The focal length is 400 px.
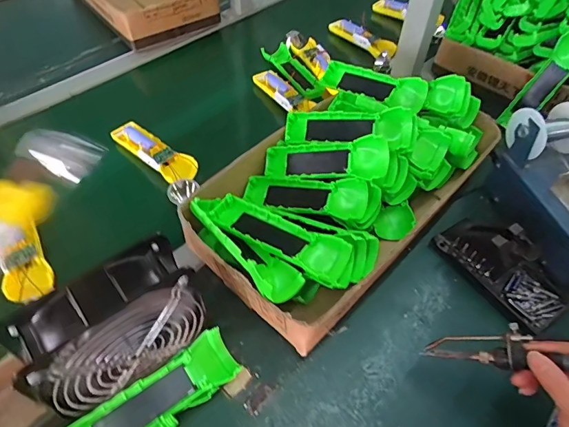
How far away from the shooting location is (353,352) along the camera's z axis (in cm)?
44.6

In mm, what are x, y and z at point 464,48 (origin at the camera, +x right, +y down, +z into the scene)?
(308, -282, 678)

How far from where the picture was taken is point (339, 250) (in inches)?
16.28

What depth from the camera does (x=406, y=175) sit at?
50.9 cm

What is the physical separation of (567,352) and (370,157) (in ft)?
0.878

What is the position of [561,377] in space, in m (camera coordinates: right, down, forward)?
(0.234, 0.138, 0.336)

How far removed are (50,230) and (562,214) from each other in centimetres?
76.0

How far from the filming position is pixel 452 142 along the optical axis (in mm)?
505

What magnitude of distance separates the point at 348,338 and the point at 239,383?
0.434 ft

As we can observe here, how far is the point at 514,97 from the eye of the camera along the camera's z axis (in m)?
0.684

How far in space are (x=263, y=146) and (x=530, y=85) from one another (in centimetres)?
46.5

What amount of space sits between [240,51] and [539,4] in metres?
0.622

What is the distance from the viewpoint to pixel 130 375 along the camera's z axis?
0.364 metres

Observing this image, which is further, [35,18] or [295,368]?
[35,18]

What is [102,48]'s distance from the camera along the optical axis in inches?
30.97

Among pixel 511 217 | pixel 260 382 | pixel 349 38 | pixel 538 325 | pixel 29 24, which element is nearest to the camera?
pixel 260 382

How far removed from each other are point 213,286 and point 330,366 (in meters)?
0.165

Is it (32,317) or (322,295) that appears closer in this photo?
(32,317)

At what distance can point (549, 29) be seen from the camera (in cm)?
66.1

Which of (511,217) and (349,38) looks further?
(349,38)

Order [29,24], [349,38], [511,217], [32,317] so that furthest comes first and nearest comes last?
[29,24] > [349,38] > [511,217] > [32,317]

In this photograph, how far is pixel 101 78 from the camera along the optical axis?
76.7 cm

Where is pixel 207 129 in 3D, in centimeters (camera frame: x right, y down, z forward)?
(-20.0, -21.7, 102.2)
